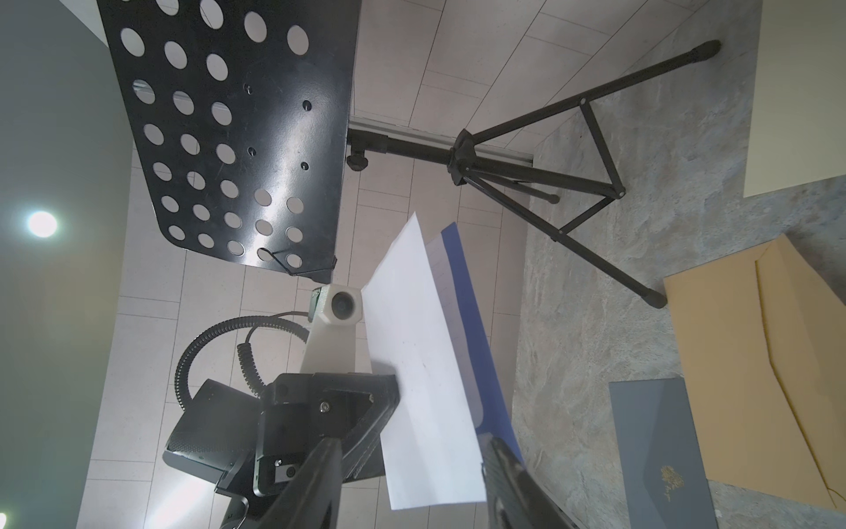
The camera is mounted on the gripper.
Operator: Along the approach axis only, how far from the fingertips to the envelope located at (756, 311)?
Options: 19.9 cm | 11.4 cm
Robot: 19.9 cm
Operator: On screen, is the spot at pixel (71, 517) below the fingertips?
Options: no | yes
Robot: yes
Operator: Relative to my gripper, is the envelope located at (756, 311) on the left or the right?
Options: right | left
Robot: right
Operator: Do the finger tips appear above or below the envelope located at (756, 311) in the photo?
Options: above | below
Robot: below
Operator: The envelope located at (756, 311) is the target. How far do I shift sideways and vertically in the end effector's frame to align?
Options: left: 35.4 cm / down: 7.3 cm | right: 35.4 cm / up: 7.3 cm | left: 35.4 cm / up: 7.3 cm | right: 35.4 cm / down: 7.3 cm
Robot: right: 35.4 cm / down: 7.3 cm
